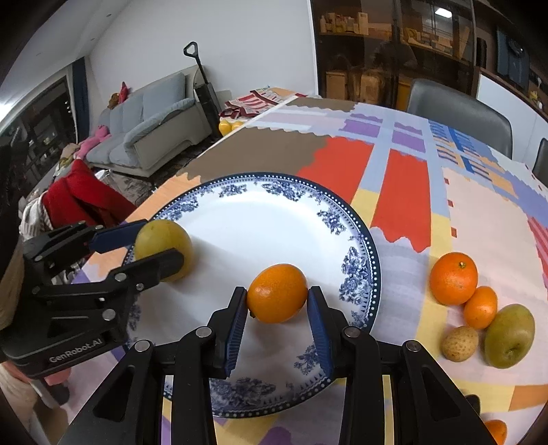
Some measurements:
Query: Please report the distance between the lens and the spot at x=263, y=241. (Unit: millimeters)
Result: approximately 174 millimeters
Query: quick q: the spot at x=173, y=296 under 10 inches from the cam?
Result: yes
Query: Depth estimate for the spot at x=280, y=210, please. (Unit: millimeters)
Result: approximately 193 millimeters
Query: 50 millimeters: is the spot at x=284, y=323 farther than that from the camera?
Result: yes
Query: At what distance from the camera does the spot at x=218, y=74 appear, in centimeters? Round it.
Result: approximately 140 centimeters
